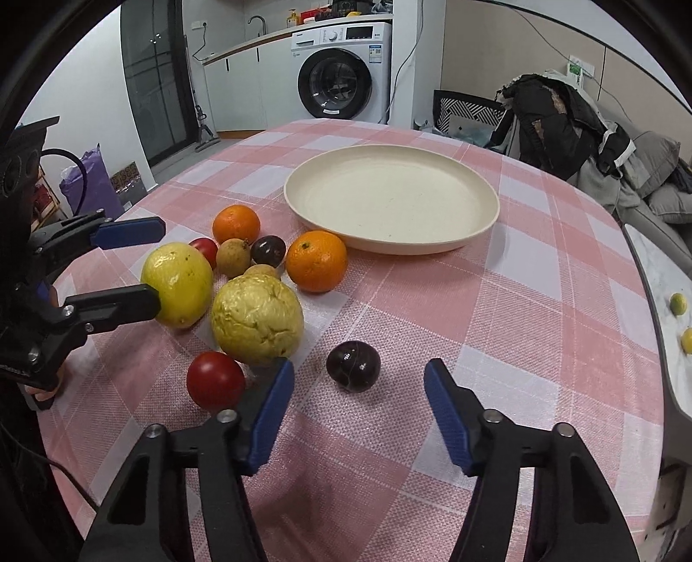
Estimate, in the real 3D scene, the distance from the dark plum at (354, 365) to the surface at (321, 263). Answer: 6.4 centimetres
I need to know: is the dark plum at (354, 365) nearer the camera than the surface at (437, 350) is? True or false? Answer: true
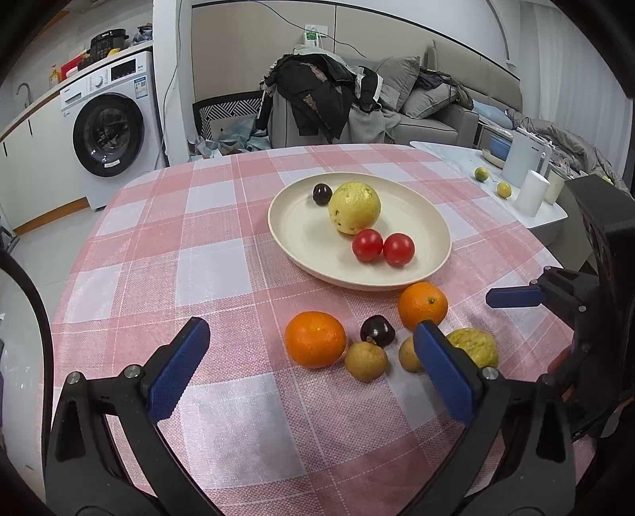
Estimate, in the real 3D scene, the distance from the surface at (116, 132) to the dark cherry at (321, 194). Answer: 150.8 centimetres
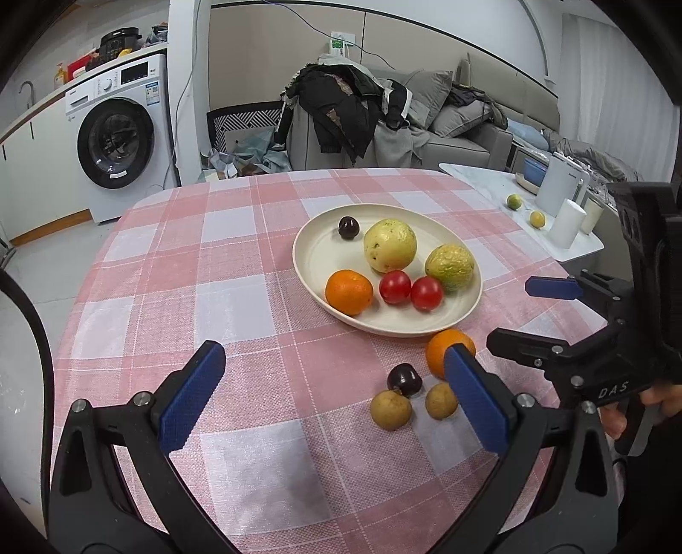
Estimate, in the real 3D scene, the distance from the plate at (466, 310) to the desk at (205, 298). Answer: 24.3 centimetres
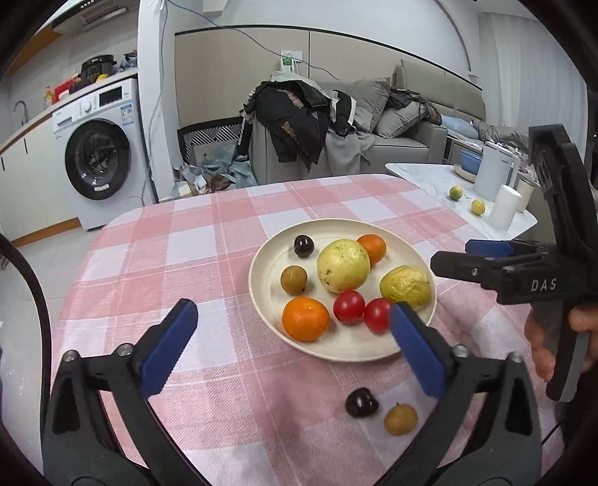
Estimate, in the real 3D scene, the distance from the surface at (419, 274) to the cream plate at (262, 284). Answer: 15.6 centimetres
